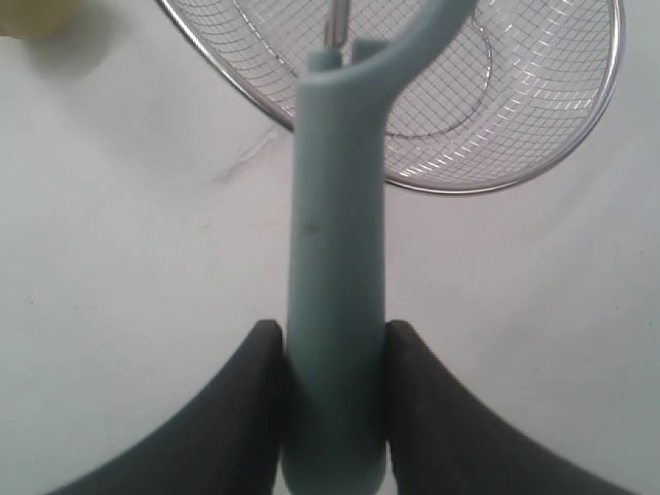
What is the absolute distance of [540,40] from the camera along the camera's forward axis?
12.07 inches

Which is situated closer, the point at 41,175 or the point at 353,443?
the point at 353,443

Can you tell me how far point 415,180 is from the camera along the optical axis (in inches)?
9.76

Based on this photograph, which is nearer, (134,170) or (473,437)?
(473,437)

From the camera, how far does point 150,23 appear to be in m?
0.304

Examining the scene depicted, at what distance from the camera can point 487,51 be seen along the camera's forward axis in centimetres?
32.3

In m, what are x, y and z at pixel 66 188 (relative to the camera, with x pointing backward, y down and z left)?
(-0.287, -0.020, 0.147)

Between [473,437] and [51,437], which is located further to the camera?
[51,437]

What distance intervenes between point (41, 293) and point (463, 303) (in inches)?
9.39

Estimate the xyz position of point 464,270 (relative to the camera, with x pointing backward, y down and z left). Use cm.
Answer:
(-30.8, 2.8, -8.2)

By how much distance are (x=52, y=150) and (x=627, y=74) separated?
0.360m

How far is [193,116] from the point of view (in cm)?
30.0

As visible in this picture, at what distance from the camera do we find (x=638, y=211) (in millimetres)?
325

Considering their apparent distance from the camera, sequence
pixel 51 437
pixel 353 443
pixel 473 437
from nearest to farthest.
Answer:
pixel 473 437, pixel 353 443, pixel 51 437

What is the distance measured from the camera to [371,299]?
0.344ft

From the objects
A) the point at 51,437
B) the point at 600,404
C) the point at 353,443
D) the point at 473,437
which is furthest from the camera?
the point at 600,404

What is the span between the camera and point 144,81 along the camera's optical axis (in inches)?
11.79

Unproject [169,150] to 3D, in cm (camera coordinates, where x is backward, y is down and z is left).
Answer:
(-29.6, -4.3, 9.3)

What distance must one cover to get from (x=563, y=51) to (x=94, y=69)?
10.59 inches

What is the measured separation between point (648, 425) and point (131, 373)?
0.994 feet

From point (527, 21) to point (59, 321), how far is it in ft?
1.062

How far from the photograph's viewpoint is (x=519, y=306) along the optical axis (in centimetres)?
30.9

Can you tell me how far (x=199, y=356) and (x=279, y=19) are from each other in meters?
0.206
